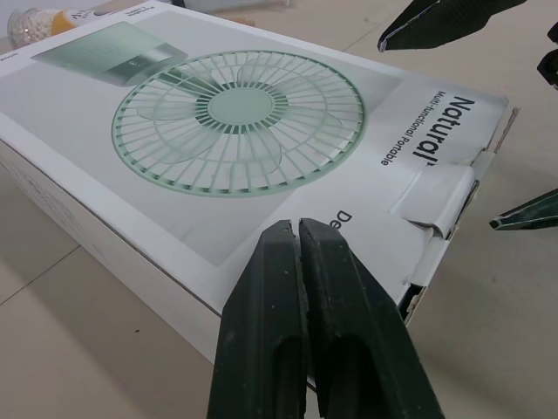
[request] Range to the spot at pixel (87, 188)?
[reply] ~123 millimetres
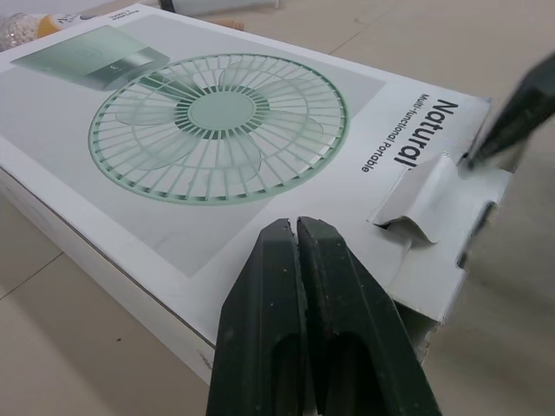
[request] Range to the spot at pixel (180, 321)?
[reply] ~90 millimetres
